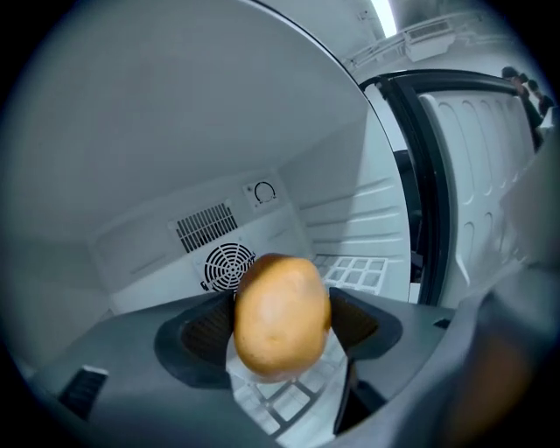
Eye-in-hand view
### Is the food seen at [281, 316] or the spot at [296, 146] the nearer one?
It looks like the food seen at [281, 316] is nearer.

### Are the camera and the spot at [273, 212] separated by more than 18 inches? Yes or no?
No.

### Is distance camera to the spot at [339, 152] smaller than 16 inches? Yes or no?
Yes.

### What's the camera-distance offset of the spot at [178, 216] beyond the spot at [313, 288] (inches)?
By about 3.8 inches.

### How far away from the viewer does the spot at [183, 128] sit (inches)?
Roughly 2.7 inches from the viewpoint.

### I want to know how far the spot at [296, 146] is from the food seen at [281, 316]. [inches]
Approximately 8.8 inches.

